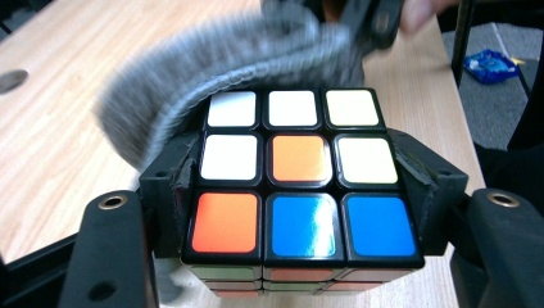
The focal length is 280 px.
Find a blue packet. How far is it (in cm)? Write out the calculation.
Position in the image: (488, 66)
Edges: (471, 72), (509, 60)
Apparent size = √((509 − 471)² + (72 − 60)²) = 40 px
True size ≈ 17.0 cm
Distance = focal length × true size ÷ apparent size = 280 × 17.0 ÷ 40 = 119.0 cm
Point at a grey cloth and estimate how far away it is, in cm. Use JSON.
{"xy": [271, 48], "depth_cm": 12.0}
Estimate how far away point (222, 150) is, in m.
0.084
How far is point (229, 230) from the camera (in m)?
0.070
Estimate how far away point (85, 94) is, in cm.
31.6
